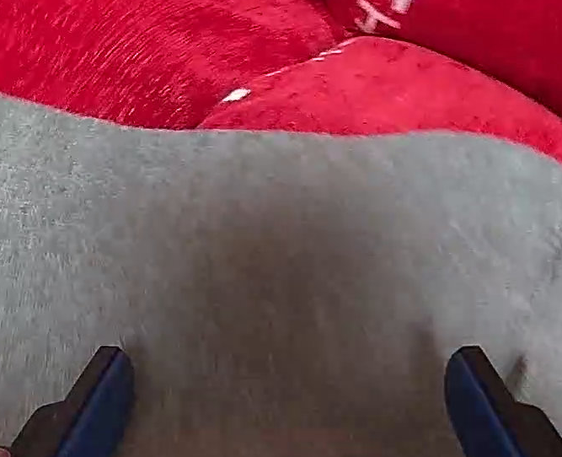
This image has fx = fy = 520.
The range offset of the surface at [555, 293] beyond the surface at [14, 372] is 46 millimetres.
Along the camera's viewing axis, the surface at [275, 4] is 292 millimetres out.
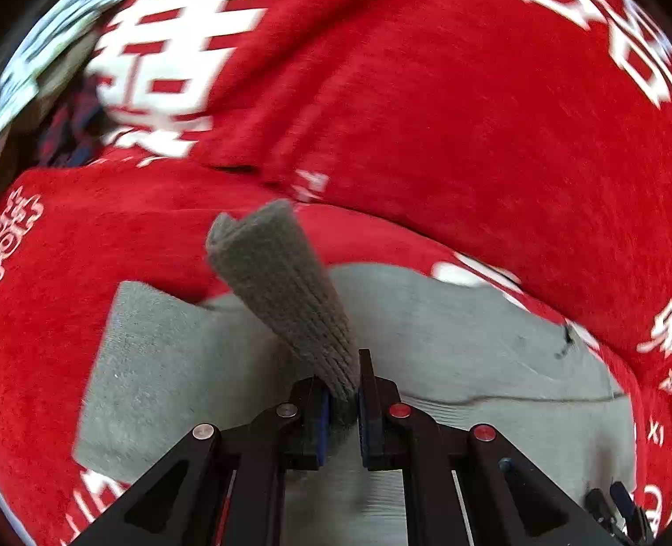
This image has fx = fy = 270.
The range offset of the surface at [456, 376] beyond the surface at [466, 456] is 120 millimetres.
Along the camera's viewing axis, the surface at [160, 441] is 107 millimetres out.
